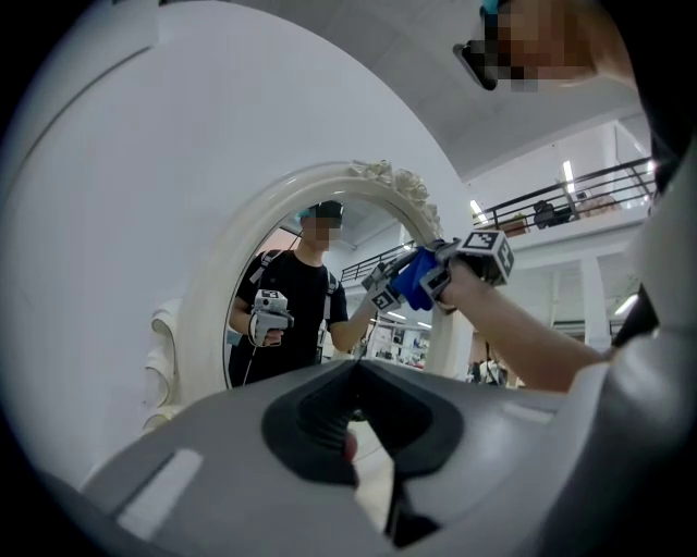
The depth of pixel (437,271) is 27.5 centimeters.
Out of pixel (493,282) and pixel (461,355), the one further from the camera is pixel (461,355).
Between pixel (215,221) and pixel (468,347), the one lying at greater depth is pixel (468,347).
The distance between the lens and pixel (350,136) is 31.1 centimeters.
The 3D distance between pixel (468,347) and pixel (410,294) comes to 43.2 centimeters.
Along the camera's viewing axis, pixel (410,294) is 33.3 centimeters out.
